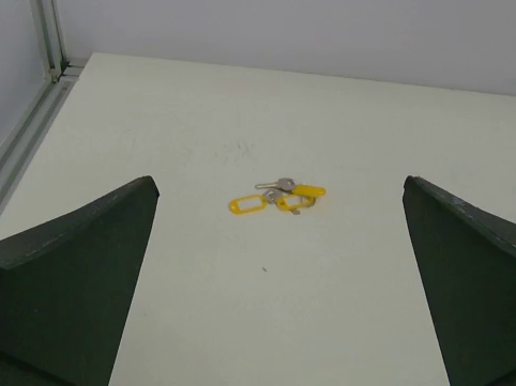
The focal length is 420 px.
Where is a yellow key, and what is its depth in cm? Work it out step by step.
Position in the image: (253, 203)
Edge pixels: (230, 208), (265, 200)
Span in the image = √((265 - 230)² + (208 - 200)²) = 36 px
True span ≈ 4.6 cm
Distance from the camera = focal length × true span / span in the image = 420 × 4.6 / 36 = 53.7 cm
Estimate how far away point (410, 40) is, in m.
0.769
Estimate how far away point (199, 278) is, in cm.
44.2
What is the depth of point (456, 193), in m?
0.605
